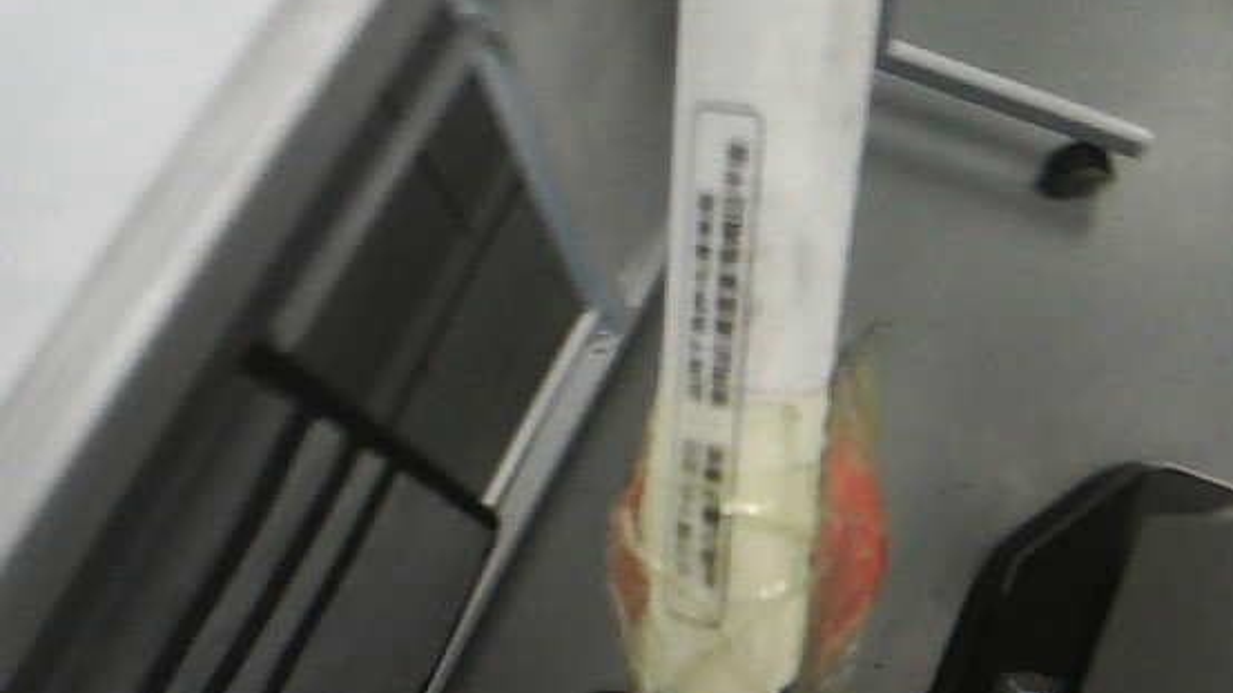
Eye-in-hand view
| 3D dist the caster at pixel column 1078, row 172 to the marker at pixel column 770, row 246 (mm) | 1092 |
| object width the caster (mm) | 68 |
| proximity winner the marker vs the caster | marker |
